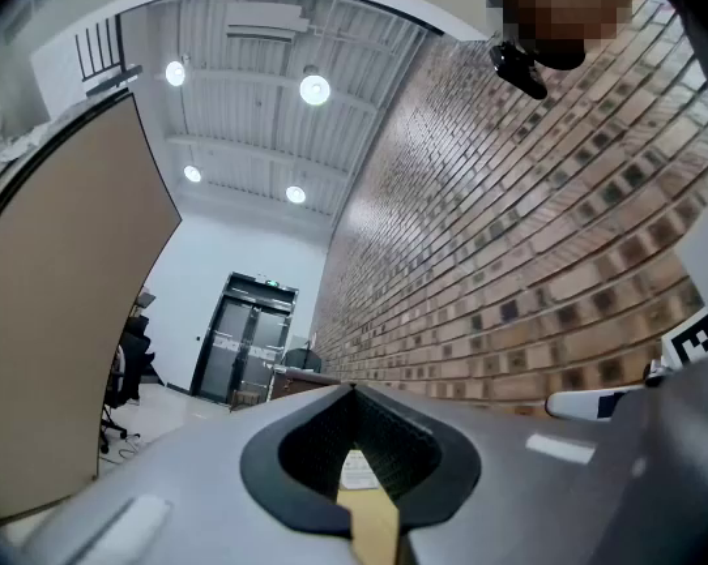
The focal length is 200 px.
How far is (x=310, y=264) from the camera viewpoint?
5.180 metres

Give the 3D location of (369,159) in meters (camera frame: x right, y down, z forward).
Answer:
(0.278, -2.219, 3.254)

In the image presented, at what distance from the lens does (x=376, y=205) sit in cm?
184.3

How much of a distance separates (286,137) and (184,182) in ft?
12.215

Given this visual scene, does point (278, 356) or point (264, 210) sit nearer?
point (278, 356)

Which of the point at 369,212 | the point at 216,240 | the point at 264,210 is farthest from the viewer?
the point at 264,210

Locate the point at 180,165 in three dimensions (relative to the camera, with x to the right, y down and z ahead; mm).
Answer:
(-4975, -3507, 4119)

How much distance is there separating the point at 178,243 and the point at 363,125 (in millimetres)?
5294

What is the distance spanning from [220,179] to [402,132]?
5.583 m

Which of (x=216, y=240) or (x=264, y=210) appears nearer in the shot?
(x=216, y=240)

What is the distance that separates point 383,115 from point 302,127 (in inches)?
71.59

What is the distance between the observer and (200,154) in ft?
13.011

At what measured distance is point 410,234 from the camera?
3.361 feet

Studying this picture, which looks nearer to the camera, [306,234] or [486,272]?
[486,272]

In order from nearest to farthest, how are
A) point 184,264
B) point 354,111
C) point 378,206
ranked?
point 378,206 < point 354,111 < point 184,264

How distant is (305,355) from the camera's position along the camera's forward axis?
2224 millimetres

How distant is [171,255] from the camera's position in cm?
385.1

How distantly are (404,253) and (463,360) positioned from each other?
0.663m

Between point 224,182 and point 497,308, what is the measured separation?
680.7 cm

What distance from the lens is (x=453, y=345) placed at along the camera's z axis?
0.547m

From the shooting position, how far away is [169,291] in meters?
3.539

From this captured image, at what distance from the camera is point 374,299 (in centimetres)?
127.2

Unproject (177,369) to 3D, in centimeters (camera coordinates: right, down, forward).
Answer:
(-368.0, 178.7, 301.0)
